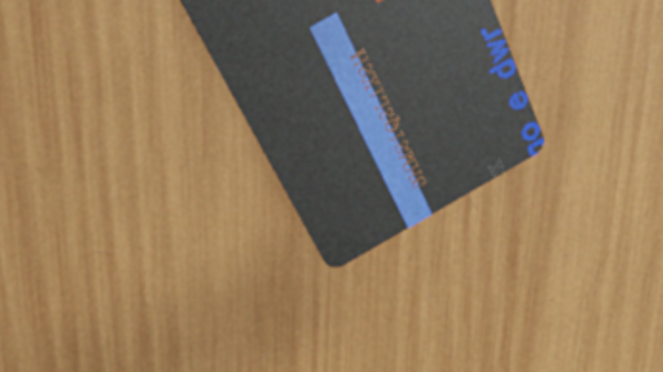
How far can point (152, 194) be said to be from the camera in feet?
0.575

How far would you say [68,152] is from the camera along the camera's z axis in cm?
16.8

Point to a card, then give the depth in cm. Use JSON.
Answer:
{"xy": [345, 37], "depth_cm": 17.5}

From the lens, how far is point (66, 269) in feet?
0.576

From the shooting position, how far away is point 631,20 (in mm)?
191

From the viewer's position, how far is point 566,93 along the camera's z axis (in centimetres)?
19.2

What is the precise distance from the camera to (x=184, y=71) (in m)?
0.169

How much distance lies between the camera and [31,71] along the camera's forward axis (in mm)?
162

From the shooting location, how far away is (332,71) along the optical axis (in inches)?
6.94
